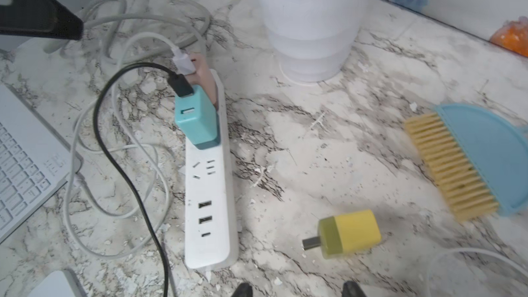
The span of the yellow charger along its longest direction is 6 centimetres.
The depth at the yellow charger is 17 centimetres.
